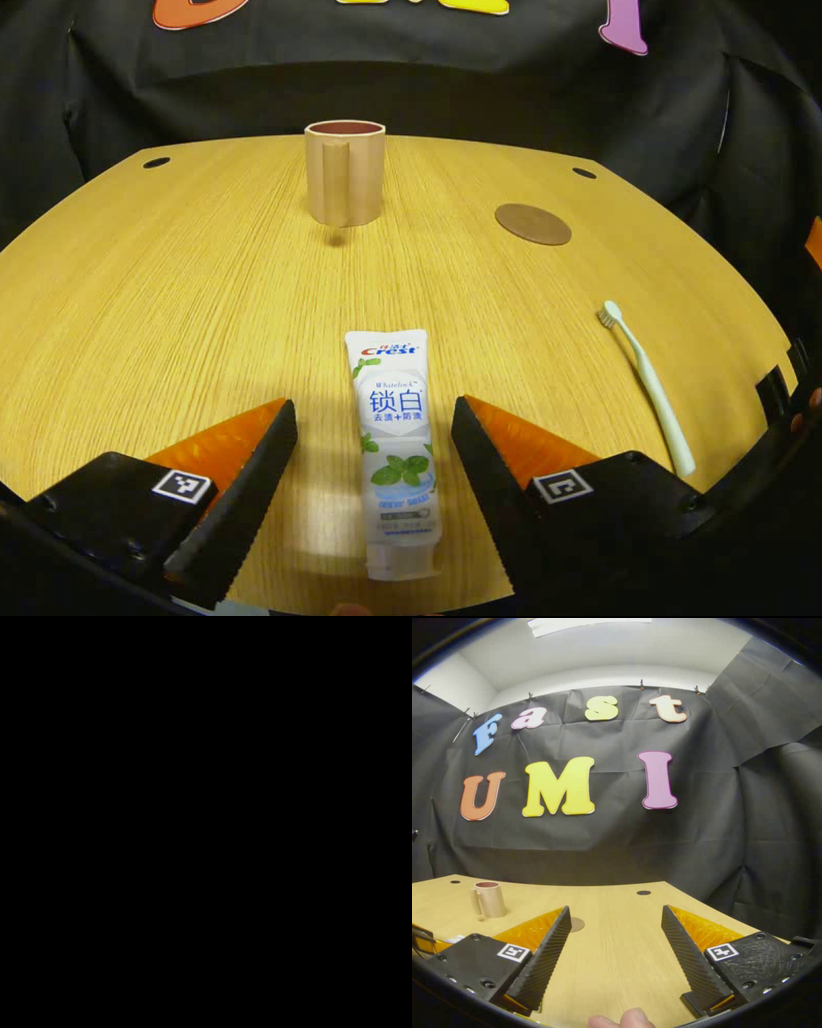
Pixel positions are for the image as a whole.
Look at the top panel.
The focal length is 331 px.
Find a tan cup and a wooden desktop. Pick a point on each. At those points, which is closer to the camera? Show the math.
Tan cup: at (346, 171), depth ~ 25.5 cm
Wooden desktop: at (155, 307), depth ~ 21.0 cm
Compare the depths: 21.0 < 25.5
Closer: wooden desktop
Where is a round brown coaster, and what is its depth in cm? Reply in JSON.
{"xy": [534, 224], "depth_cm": 33.9}
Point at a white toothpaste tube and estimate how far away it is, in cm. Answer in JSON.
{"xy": [395, 444], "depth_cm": 13.9}
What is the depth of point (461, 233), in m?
0.315
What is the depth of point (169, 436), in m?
0.133
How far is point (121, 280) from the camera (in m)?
0.229
